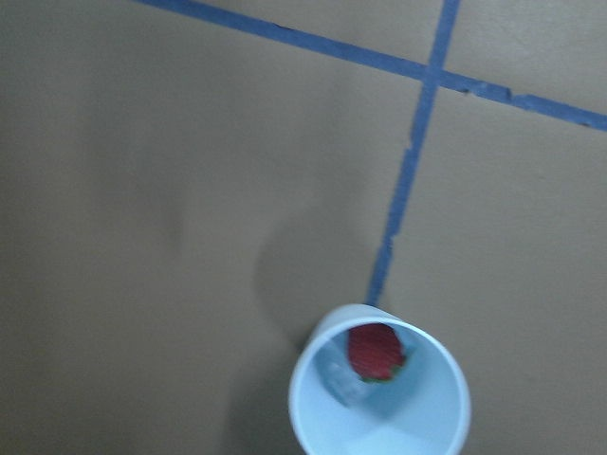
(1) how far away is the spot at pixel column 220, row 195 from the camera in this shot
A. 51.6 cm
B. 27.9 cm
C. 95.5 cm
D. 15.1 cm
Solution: B
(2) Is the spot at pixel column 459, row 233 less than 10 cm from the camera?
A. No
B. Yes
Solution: A
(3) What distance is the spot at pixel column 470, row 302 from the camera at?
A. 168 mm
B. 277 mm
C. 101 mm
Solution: B
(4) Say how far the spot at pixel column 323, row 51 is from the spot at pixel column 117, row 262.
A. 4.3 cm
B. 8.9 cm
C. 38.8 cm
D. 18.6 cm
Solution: D
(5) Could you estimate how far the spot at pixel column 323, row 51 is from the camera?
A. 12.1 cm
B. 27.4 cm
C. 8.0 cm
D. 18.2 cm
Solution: B
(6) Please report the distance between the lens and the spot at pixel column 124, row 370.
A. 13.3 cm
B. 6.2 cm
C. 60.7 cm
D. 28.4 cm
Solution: D
